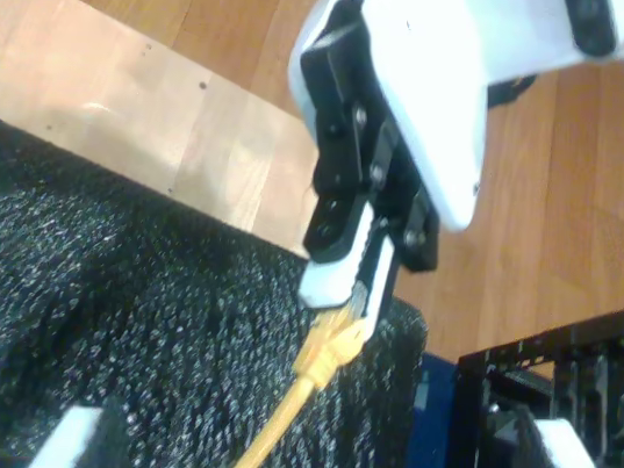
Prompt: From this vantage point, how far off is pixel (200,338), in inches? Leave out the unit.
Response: 21.2

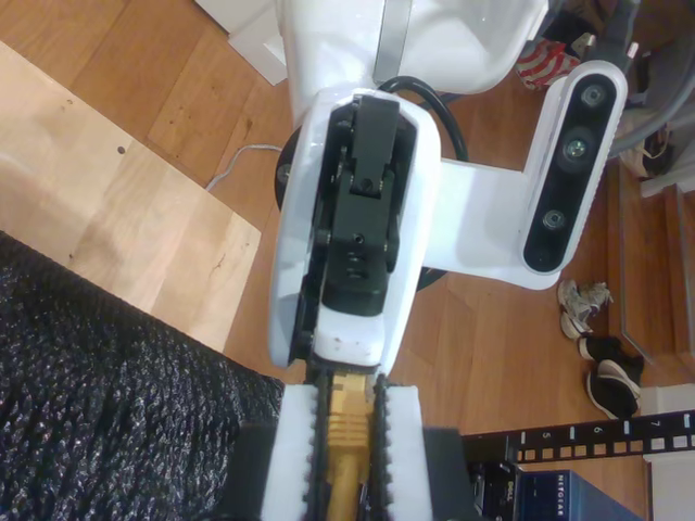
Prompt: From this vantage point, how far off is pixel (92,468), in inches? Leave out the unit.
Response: 18.4

